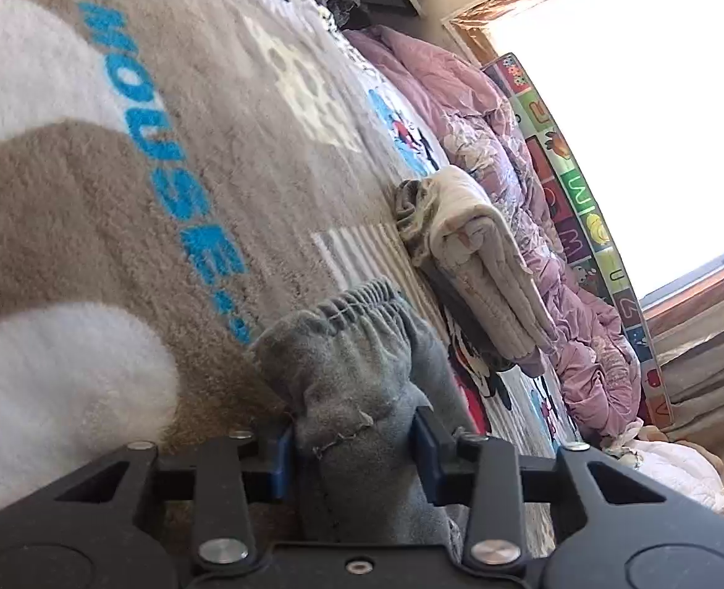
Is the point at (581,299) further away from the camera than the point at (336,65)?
yes

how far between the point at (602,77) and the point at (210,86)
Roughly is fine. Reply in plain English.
Somewhere around 1.8 m.

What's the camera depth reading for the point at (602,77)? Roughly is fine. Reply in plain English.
Around 1.5 m.

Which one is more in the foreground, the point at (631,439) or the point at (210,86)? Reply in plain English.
The nearer one is the point at (210,86).

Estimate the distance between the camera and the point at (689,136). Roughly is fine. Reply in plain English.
1.4 m, roughly.

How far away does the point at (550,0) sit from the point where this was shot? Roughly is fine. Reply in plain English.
Looks like 1.5 m.

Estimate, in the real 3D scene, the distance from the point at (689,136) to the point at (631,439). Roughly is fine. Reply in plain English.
About 1.2 m.

